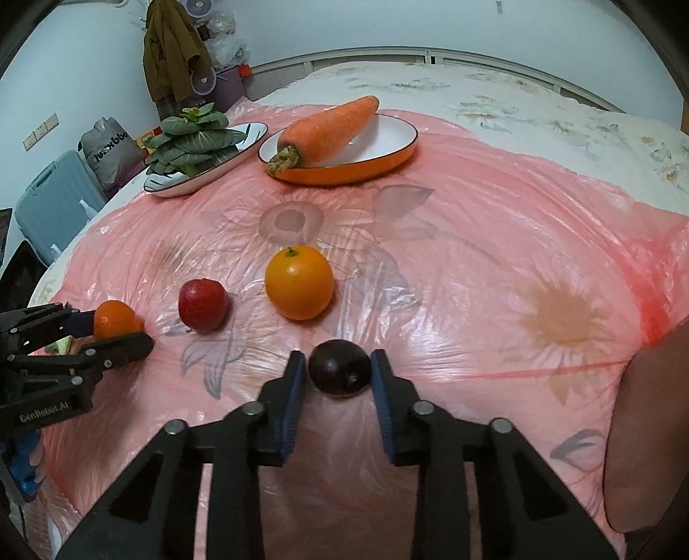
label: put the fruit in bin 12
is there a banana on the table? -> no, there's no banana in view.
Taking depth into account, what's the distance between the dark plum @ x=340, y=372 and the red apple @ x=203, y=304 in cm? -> Roughly 8.3 centimetres
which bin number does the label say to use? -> bin 12
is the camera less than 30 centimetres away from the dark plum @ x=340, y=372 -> Yep
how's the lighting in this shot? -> fairly soft indoor light, slightly dim
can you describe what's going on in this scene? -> a table covered with a thin pinkish plastic sheet has some round fruit on it, plus plates holding a carrot and leafy greens. a black gripper in front is closed around a dark round item, and another gripper at the left holds an orange one. there's a white wall and some household clutter behind the table.
